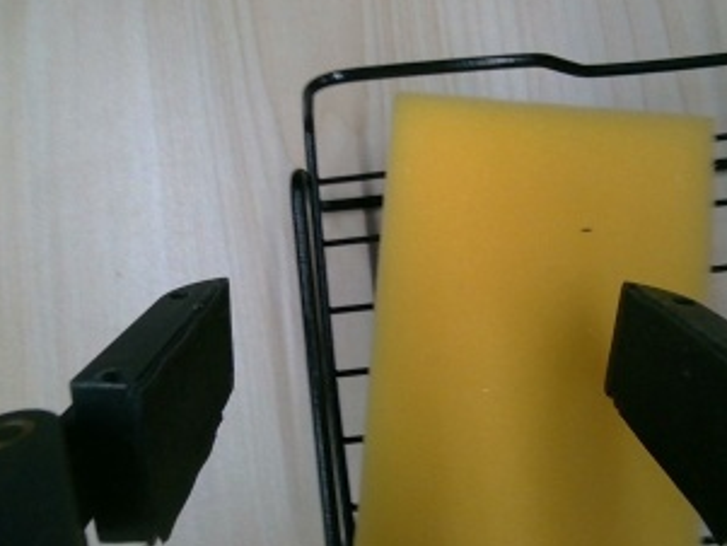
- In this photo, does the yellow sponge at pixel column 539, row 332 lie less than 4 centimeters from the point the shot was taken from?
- no
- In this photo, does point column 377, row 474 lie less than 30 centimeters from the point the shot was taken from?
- yes
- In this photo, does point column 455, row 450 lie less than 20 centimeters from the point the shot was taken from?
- yes
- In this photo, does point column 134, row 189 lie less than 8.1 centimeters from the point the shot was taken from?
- no
